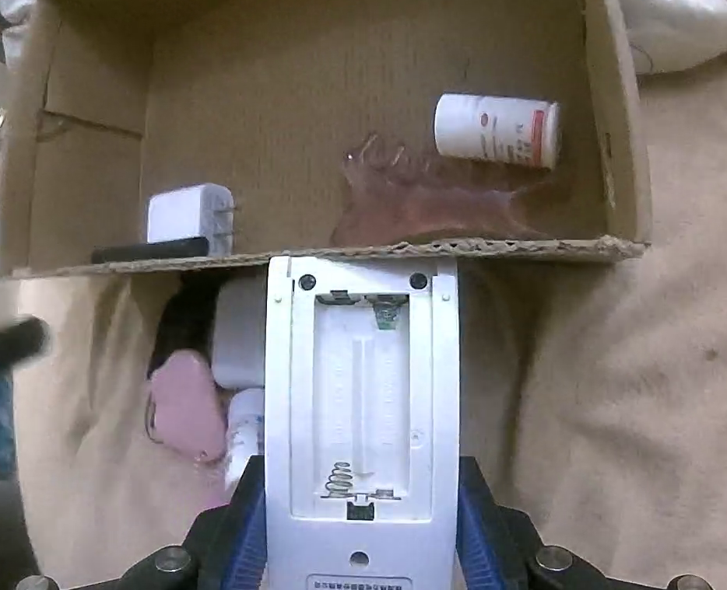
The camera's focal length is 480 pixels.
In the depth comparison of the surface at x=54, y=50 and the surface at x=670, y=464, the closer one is the surface at x=670, y=464.
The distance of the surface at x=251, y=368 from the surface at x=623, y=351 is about 15.2cm.
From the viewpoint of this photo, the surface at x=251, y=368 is 20.6cm away.
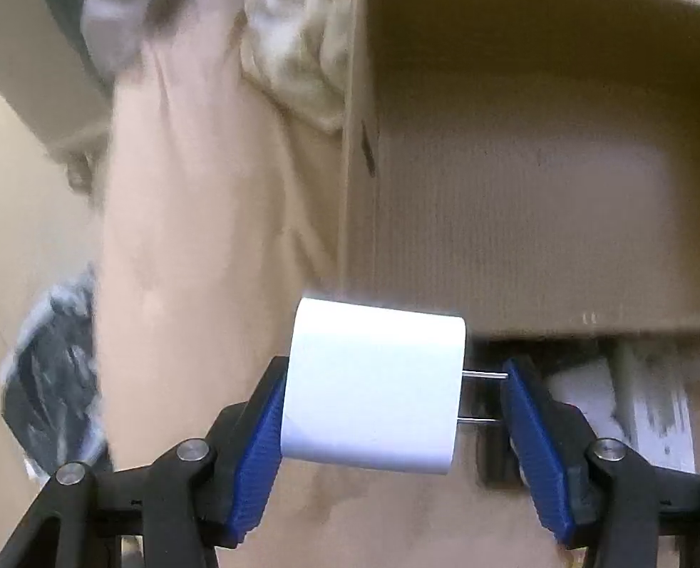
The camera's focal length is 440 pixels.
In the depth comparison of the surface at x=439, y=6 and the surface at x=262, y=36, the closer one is the surface at x=439, y=6.
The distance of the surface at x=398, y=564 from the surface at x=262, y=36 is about 38.3cm.
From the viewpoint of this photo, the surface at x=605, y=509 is 6.0cm away.
